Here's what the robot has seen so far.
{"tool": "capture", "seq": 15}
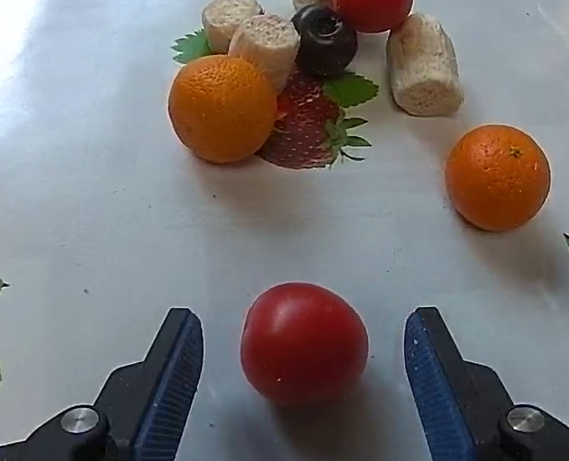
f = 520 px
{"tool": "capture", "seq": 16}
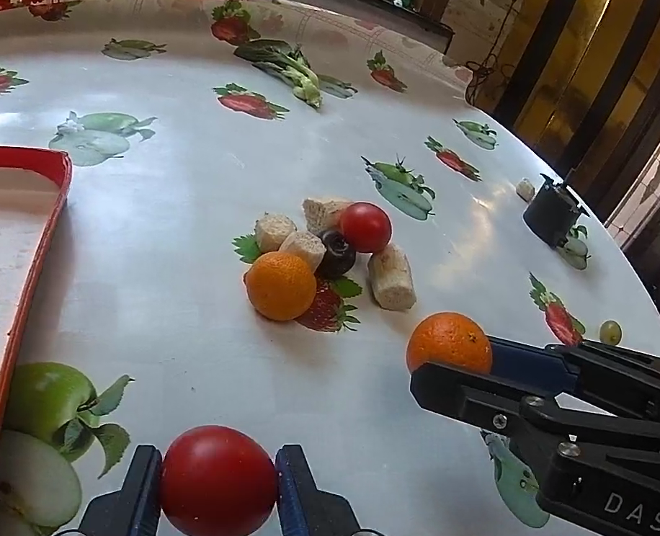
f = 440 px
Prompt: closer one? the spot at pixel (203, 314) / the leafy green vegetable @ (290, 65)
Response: the spot at pixel (203, 314)

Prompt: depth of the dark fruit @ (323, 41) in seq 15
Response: approx. 17.7 cm

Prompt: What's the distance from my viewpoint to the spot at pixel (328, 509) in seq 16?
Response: approx. 8.9 cm

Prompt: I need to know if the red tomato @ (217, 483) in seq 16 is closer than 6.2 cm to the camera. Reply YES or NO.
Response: NO

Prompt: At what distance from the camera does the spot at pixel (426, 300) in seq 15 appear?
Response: approx. 15.6 cm

